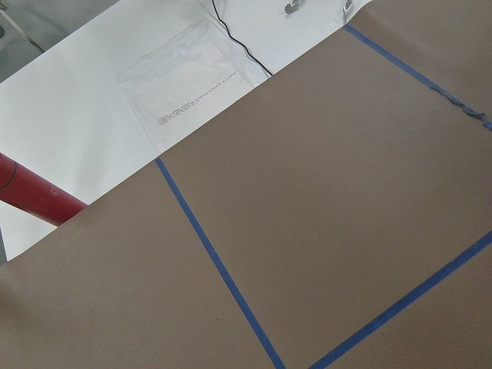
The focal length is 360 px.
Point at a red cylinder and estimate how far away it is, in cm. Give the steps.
Position in the image: (24, 190)
Edge pixels: (25, 210), (43, 179)
Size in the image = sqrt((43 - 25)**2 + (210 - 179)**2) = 36 px
Physical size ~ 5.8 cm
Depth = focal length * physical size / size in the image = 360 * 5.8 / 36 = 58.0 cm
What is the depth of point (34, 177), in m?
0.590
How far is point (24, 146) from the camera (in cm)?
88.9
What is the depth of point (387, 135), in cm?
50.7
